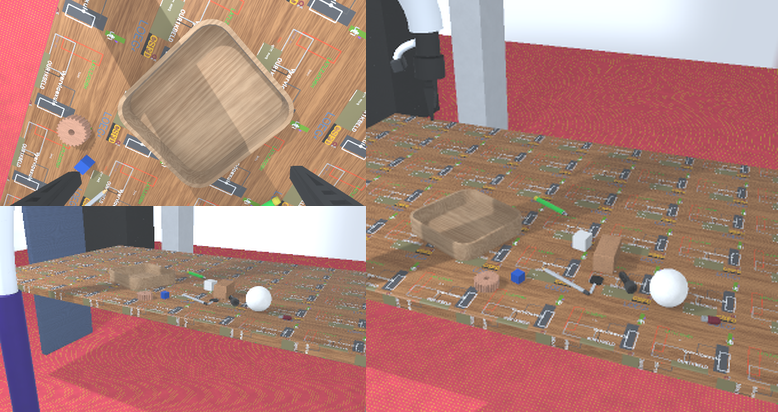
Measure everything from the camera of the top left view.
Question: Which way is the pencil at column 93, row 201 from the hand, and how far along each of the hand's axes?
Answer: Measured from the fingertips in the gripper frame, the pencil at column 93, row 201 lies 197mm left, 245mm down and 289mm forward.

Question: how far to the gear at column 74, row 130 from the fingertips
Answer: The gap from the gripper tips to the gear at column 74, row 130 is around 363mm.

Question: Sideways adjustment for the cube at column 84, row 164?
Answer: The off-center distance of the cube at column 84, row 164 from the gripper centerline is 197mm left.

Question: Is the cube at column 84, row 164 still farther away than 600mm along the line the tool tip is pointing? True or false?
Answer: False

